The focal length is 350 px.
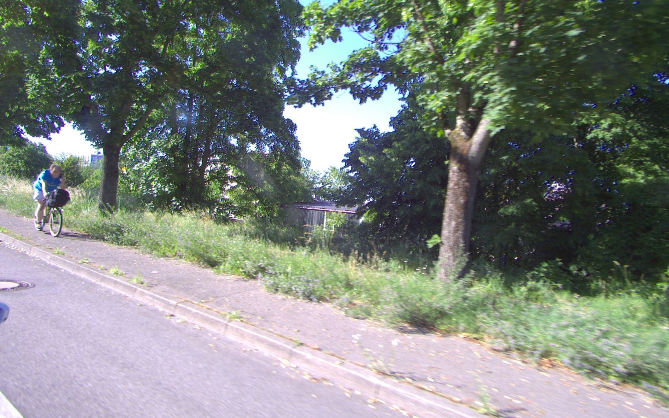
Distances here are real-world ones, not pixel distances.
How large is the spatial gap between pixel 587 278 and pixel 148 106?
45.9 ft

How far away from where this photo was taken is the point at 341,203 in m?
13.4

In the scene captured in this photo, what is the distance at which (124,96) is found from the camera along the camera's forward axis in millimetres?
9474

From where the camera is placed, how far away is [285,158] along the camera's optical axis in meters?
19.5

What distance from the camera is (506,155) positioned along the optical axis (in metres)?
11.5

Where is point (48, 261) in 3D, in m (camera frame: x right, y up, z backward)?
(-5.61, -0.99, -6.81)

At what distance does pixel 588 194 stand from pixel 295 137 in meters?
11.8

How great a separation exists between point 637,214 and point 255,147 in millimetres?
16359

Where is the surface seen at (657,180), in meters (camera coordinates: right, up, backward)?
(9.26, 0.77, -9.97)

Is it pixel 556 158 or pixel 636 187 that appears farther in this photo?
pixel 636 187

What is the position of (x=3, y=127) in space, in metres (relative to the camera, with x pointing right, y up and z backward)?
(-15.91, 3.75, -16.90)

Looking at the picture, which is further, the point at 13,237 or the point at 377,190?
the point at 377,190

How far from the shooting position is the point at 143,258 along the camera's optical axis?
7292mm

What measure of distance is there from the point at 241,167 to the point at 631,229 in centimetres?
1532

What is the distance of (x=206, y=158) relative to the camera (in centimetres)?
1717

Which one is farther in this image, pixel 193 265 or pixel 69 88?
pixel 69 88

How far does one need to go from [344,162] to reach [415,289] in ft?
37.1

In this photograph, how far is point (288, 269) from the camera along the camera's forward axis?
264 inches

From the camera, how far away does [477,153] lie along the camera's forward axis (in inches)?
228

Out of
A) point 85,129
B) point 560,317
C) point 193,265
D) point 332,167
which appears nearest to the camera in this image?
point 560,317

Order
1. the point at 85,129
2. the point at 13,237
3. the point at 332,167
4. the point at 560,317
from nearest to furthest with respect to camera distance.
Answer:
the point at 560,317, the point at 13,237, the point at 85,129, the point at 332,167

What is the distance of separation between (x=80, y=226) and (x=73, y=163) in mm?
63364

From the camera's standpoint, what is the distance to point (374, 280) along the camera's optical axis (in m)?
6.01
